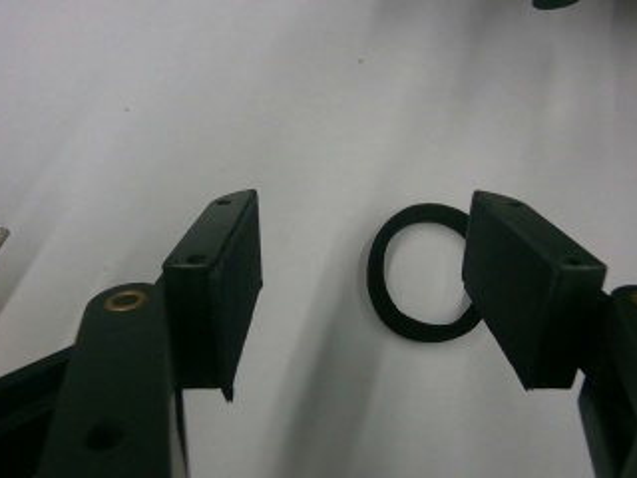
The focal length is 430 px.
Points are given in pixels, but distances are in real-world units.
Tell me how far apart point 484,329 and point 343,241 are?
0.056 m

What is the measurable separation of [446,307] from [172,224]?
9.7 cm

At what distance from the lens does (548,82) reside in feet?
0.613

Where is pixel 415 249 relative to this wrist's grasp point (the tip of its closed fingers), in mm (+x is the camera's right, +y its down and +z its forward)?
(20, 2, 41)

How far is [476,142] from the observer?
171 mm

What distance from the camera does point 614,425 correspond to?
6.6 cm

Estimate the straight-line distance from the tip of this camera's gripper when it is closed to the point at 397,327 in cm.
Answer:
4.0

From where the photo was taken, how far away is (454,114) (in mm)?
176

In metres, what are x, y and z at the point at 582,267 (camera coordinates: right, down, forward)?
(0.045, 0.005, 0.071)

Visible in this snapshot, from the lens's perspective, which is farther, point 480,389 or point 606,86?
point 606,86

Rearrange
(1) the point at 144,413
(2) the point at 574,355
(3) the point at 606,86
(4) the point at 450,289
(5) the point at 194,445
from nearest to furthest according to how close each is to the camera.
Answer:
1. (1) the point at 144,413
2. (2) the point at 574,355
3. (5) the point at 194,445
4. (4) the point at 450,289
5. (3) the point at 606,86

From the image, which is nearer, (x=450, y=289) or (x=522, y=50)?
(x=450, y=289)

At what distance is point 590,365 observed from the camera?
0.243 ft

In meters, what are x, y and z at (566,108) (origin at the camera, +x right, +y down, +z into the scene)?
(0.107, -0.056, 0.182)

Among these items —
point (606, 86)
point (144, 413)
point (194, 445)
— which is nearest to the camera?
point (144, 413)

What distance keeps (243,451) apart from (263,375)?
21 mm

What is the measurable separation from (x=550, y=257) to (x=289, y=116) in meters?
0.120

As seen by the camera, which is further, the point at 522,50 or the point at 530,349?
the point at 522,50

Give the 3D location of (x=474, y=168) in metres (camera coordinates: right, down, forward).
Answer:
(0.061, -0.028, 0.167)

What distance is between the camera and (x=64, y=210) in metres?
0.148

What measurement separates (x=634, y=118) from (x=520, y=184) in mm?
69

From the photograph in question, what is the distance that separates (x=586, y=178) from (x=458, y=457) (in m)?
0.119

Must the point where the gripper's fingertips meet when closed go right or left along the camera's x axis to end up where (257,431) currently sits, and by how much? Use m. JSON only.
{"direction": "left", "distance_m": 0.032}

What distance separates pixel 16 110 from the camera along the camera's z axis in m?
0.161

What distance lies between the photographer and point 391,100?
176 millimetres

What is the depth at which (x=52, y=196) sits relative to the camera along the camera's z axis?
0.150 m

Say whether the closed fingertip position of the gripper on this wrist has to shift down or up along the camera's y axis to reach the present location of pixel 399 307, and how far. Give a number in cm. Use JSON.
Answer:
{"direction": "down", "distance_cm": 2.1}
